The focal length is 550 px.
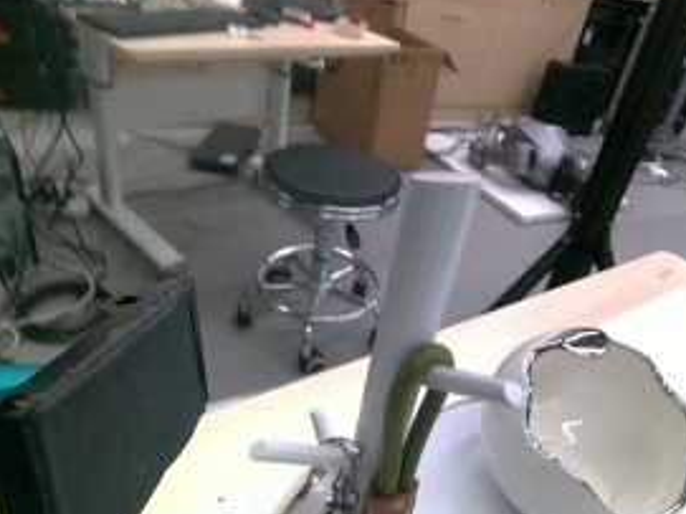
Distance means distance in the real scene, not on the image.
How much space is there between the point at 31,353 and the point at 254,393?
19.37 inches

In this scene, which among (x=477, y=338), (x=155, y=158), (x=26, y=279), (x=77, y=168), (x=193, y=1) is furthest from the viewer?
(x=155, y=158)

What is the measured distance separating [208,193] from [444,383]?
1948 millimetres

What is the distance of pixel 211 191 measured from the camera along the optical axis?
80.53 inches

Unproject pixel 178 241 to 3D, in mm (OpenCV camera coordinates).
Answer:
(-492, -45, 1744)

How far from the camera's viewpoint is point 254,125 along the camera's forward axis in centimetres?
252.8

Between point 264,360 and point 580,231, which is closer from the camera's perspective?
point 264,360

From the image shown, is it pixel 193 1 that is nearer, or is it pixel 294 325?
pixel 294 325

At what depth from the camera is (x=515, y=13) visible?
3.016 metres

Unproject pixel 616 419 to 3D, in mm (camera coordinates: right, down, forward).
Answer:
(189, 112, 358)

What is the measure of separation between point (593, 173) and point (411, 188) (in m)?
1.430

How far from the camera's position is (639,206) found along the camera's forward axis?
2.509 meters

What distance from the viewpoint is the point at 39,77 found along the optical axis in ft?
7.829

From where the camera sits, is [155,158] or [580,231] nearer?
[580,231]

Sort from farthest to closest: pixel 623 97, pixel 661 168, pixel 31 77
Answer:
1. pixel 661 168
2. pixel 31 77
3. pixel 623 97

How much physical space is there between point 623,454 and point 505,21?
311.9 cm

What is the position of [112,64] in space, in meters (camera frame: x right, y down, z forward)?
(-0.606, -0.511, 1.556)

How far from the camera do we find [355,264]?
1.541 m

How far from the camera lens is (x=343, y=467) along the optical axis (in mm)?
212

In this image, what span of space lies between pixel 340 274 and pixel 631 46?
3040mm

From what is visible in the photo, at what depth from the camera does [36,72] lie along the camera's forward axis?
7.788ft

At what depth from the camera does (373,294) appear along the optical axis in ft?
5.158

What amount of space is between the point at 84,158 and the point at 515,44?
93.06 inches
